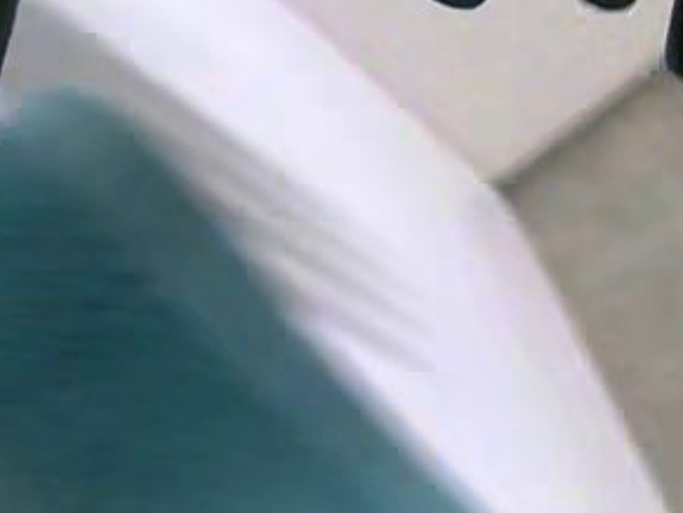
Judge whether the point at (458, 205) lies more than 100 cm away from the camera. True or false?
False
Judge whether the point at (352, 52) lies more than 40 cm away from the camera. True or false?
True
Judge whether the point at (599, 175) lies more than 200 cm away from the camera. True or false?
False
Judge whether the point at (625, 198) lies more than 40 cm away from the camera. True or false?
True
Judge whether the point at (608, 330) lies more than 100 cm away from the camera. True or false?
False
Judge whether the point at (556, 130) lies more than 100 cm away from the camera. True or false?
False
